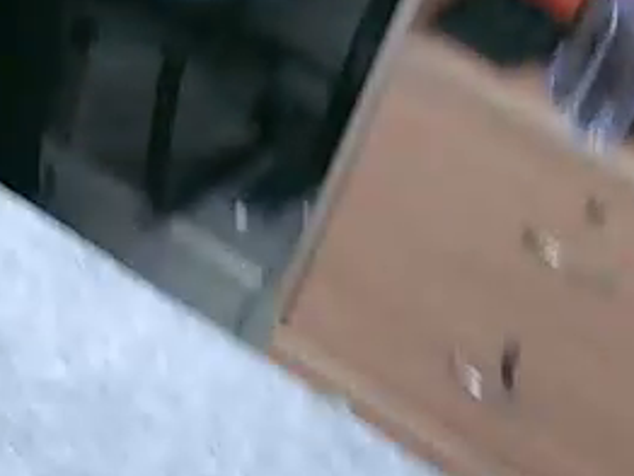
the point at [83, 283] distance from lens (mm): 476
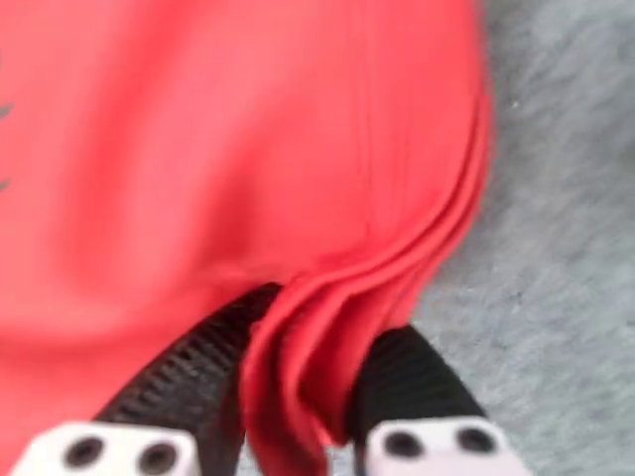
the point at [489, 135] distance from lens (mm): 95
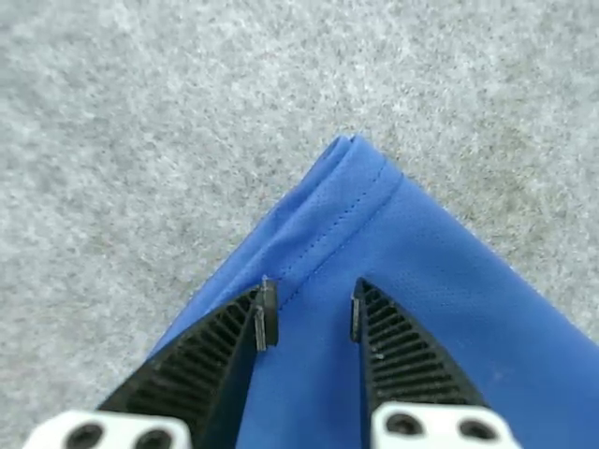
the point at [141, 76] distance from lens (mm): 131
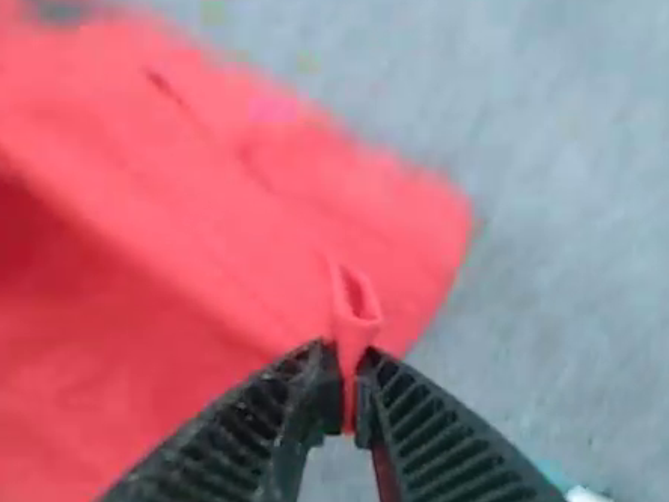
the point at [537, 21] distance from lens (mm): 323
